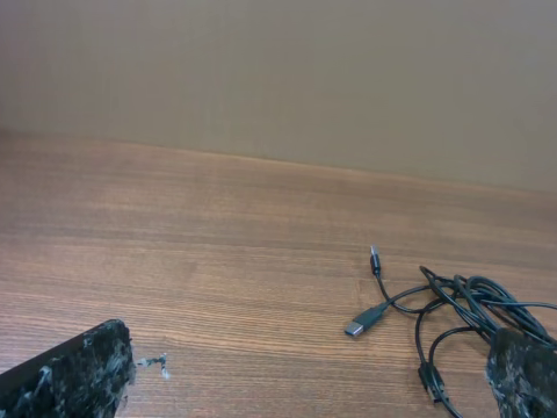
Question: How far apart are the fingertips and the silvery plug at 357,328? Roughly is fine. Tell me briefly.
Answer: About 0.24 m from the silvery plug at 357,328.

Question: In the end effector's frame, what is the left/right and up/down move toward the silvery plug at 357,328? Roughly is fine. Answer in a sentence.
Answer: Move the gripper 0.04 m right and 0.16 m down.

